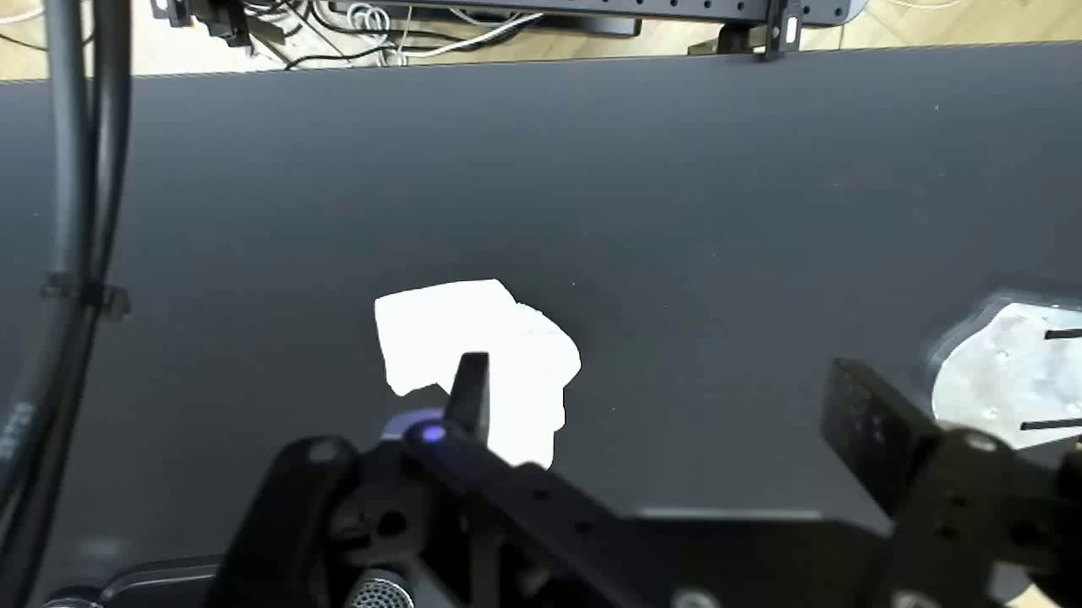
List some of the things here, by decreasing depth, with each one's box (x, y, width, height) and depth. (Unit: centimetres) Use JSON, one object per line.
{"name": "white cloth", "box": [932, 302, 150, 147], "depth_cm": 70.0}
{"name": "white cloth", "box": [374, 280, 207, 187], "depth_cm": 61.4}

